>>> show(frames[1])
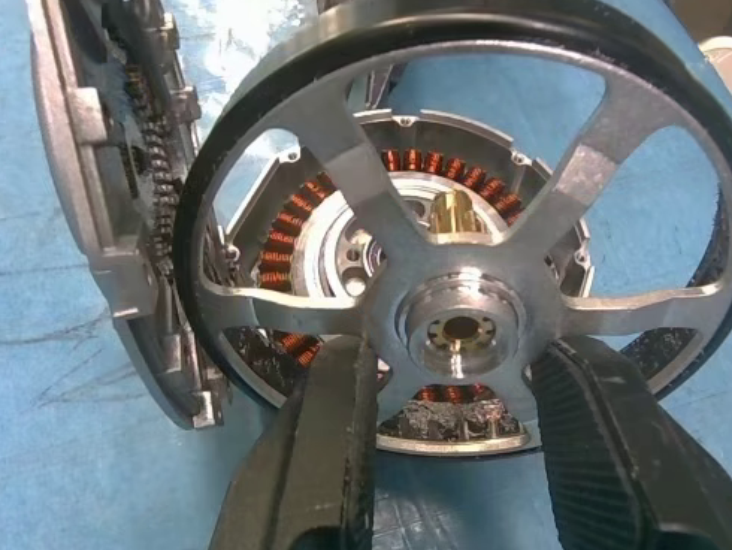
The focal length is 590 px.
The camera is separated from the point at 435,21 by seven centimetres.
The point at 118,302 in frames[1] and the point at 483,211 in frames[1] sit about ten centimetres from each other.
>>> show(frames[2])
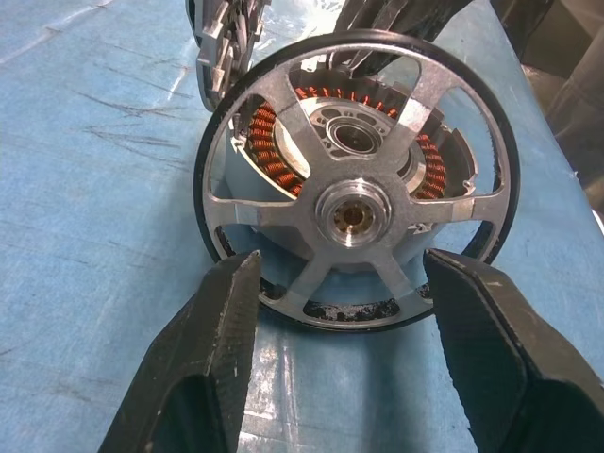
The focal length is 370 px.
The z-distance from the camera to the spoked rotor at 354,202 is ten centimetres.
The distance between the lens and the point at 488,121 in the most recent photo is ten centimetres.
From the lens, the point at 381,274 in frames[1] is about nine centimetres away.
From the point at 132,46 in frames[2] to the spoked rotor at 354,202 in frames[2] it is seventeen centimetres.
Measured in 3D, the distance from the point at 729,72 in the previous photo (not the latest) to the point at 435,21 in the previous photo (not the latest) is thirty-six centimetres.
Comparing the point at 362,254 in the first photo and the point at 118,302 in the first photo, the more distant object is the point at 362,254 in the first photo.
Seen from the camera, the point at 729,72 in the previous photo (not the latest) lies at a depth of thirty-four centimetres.
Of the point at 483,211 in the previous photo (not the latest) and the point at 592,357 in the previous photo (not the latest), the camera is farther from the point at 483,211 in the previous photo (not the latest).
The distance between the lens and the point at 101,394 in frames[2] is ten centimetres.
